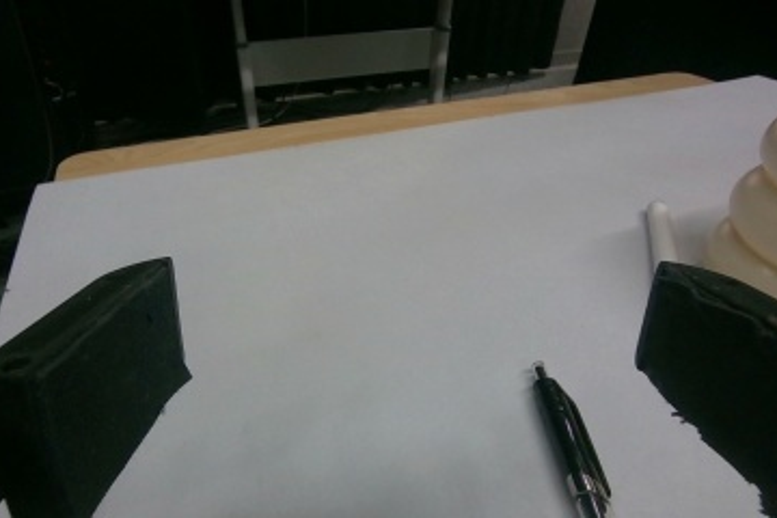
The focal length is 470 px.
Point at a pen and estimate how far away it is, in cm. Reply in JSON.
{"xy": [573, 445], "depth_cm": 18.1}
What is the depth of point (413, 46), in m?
1.819
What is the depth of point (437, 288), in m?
0.265
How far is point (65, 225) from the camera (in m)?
0.312
